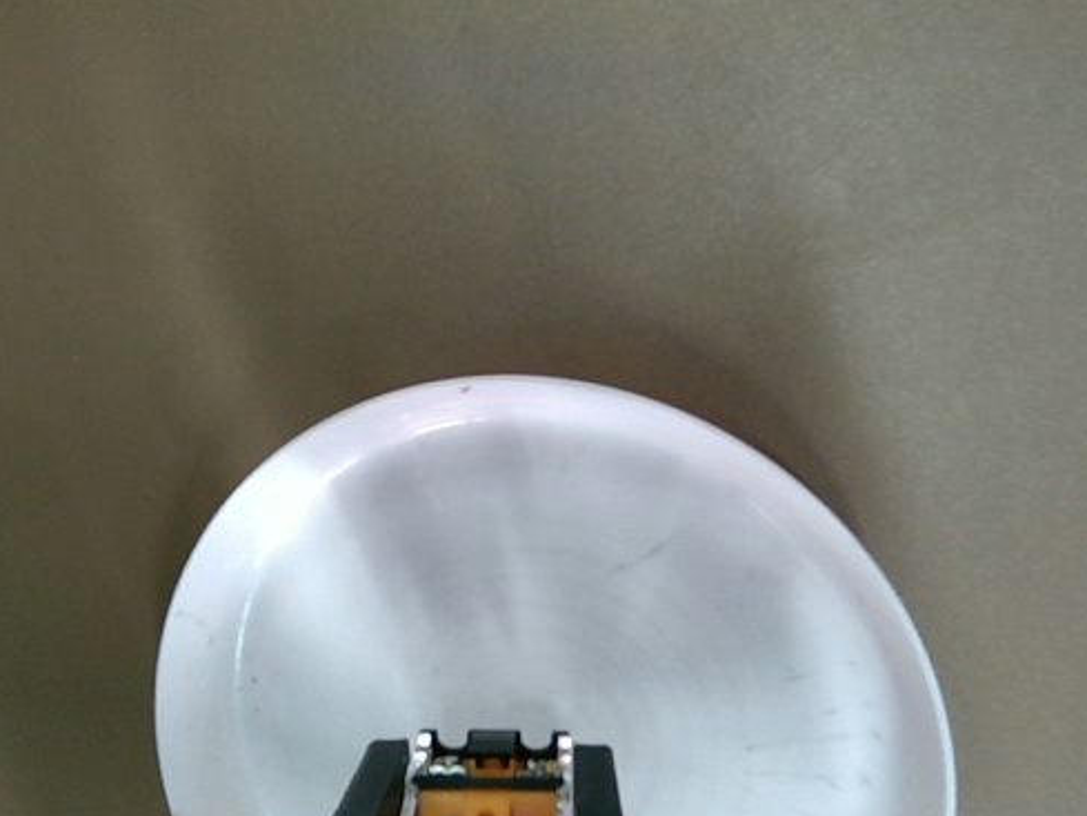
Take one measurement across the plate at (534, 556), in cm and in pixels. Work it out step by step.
True size ≈ 17.4 cm
Edge pixels: (168, 613), (932, 673)
Size in the image = √((932 − 168)² + (673 − 613)²) = 766 px
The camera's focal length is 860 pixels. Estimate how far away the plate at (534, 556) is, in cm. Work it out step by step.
Distance from the camera = focal length × true size / size in the image = 860 × 17.4 / 766 = 19.5 cm
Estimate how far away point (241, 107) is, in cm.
19.6
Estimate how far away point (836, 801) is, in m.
0.20
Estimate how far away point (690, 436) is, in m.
0.18
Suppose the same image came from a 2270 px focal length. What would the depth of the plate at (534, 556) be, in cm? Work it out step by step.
Distance from the camera = focal length × true size / size in the image = 2270 × 17.4 / 766 = 51.6 cm
